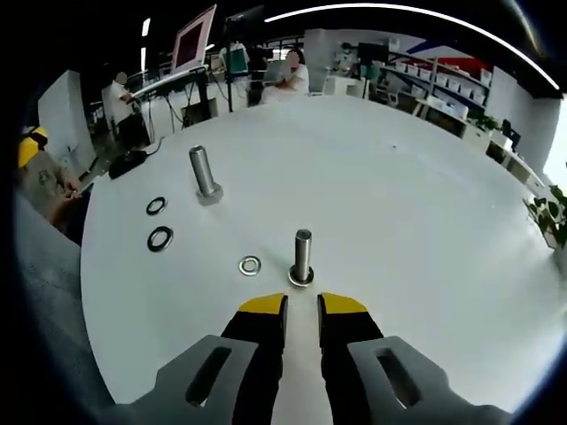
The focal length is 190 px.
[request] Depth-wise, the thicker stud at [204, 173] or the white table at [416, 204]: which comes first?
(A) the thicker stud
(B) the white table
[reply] A
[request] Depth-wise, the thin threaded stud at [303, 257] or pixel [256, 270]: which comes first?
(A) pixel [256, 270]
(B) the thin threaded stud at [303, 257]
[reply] B
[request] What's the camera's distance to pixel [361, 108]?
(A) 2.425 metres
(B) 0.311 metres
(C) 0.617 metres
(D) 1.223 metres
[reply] C
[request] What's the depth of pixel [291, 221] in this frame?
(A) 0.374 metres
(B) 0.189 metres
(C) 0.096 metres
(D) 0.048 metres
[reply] B
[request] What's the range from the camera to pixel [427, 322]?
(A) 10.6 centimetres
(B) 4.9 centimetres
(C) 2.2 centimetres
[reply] A
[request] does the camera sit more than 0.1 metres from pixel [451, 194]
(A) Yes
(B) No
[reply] A
